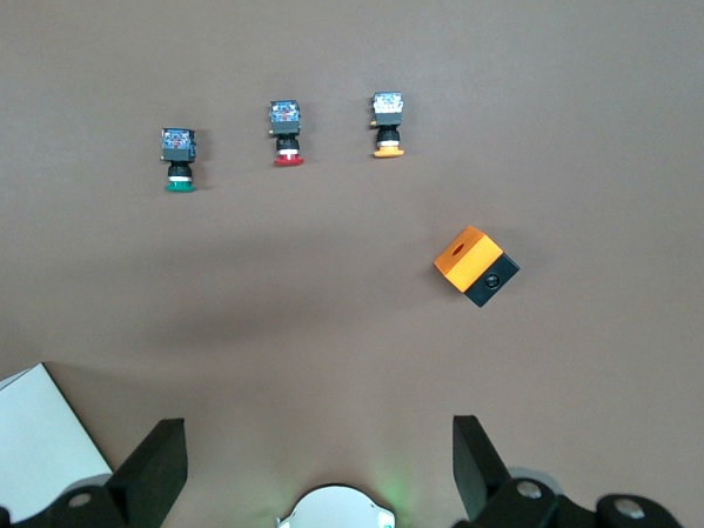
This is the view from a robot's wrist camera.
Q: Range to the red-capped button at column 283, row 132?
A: ~56.4cm
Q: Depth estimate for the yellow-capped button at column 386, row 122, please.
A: ~56.6cm
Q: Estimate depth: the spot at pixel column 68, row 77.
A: ~56.9cm
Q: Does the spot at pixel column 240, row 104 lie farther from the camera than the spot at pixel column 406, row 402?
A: nope
